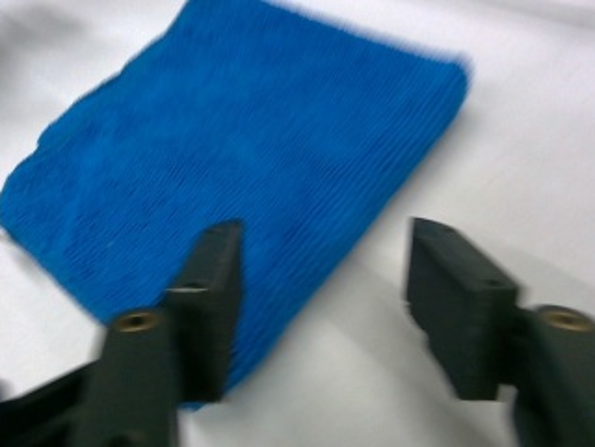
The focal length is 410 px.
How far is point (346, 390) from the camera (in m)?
0.118
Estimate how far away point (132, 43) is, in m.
0.250
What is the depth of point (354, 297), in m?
0.131
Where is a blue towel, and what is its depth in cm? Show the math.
Location: (268, 121)
Edges: (97, 315), (329, 26)
Size in the image = sqrt((329 - 97)^2 + (315 - 26)^2) = 371 px
True size: about 15.2 cm
Depth = focal length * true size / size in the image = 410 * 15.2 / 371 = 16.8 cm
